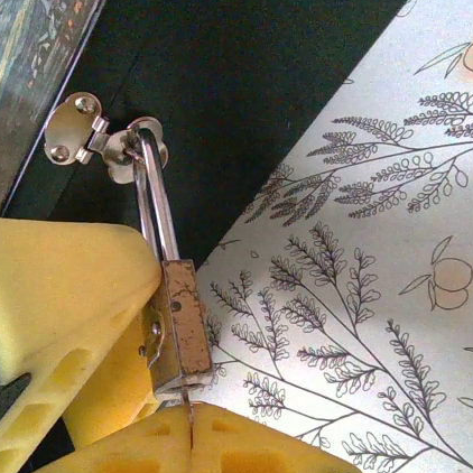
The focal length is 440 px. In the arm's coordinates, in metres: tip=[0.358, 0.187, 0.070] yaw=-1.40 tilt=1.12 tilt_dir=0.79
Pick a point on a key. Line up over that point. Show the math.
Key: at (189, 405)
Where the gripper would land: (190, 428)
Offset right in the picture ≈ 0.006 m
Offset up in the picture ≈ 0.005 m
Picture right, in the arm's axes = (cos(yaw), sin(yaw)) = (cos(-1.40), sin(-1.40)) = (0.170, -0.985)
Picture up, in the arm's axes = (-sin(yaw), cos(yaw)) = (0.985, 0.170)
Move = offset right × picture right + offset up × picture up = 0.006 × (0.170, -0.985) + 0.005 × (0.985, 0.170) = (0.006, -0.005) m
New position = tip + move = (0.358, 0.187) + (0.006, -0.005) = (0.364, 0.182) m
Distance to move = √(0.006² + (-0.005)²) = 0.008 m
Lined up to begin with (within 0.02 m)? 0.008 < 0.02, so yes
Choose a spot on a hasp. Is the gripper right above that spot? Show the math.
Hasp: at (86, 132)
Where the gripper would land: (190, 428)
Offset right in the picture ≈ -0.017 m
Offset up in the picture ≈ 0.078 m
Picture right, in the arm's axes = (cos(yaw), sin(yaw)) = (cos(-1.40), sin(-1.40)) = (0.170, -0.985)
Picture up, in the arm's axes = (-sin(yaw), cos(yaw)) = (0.985, 0.170)
Move = offset right × picture right + offset up × picture up = -0.017 × (0.170, -0.985) + 0.078 × (0.985, 0.170) = (0.074, 0.030) m
New position = tip + move = (0.358, 0.187) + (0.074, 0.030) = (0.432, 0.217) m
Distance to move = √(0.074² + 0.030²) = 0.080 m
Lined up (within 0.02 m)? 0.080 ≥ 0.02, so no
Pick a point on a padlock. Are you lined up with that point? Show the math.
Padlock: at (184, 323)
Where the gripper would land: (190, 428)
Offset right in the picture ≈ 0.009 m
Offset up in the picture ≈ 0.021 m
Picture right, in the arm's axes = (cos(yaw), sin(yaw)) = (cos(-1.40), sin(-1.40)) = (0.170, -0.985)
Picture up, in the arm's axes = (-sin(yaw), cos(yaw)) = (0.985, 0.170)
Move = offset right × picture right + offset up × picture up = 0.009 × (0.170, -0.985) + 0.021 × (0.985, 0.170) = (0.022, -0.005) m
New position = tip + move = (0.358, 0.187) + (0.022, -0.005) = (0.380, 0.182) m
Distance to move = √(0.022² + (-0.005)²) = 0.023 m
Lined up (within 0.02 m)? 0.023 ≥ 0.02, so no
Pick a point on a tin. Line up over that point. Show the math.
Tin: at (271, 84)
Where the gripper would land: (190, 428)
Offset right in the picture ≈ 0.012 m
Offset up in the picture ≈ 0.103 m
Picture right, in the arm's axes = (cos(yaw), sin(yaw)) = (cos(-1.40), sin(-1.40)) = (0.170, -0.985)
Picture up, in the arm's axes = (-sin(yaw), cos(yaw)) = (0.985, 0.170)
Move = offset right × picture right + offset up × picture up = 0.012 × (0.170, -0.985) + 0.103 × (0.985, 0.170) = (0.103, 0.006) m
New position = tip + move = (0.358, 0.187) + (0.103, 0.006) = (0.461, 0.193) m
Distance to move = √(0.103² + 0.006²) = 0.103 m
Lined up to begin with (within 0.02 m)? 0.103 ≥ 0.02, so no
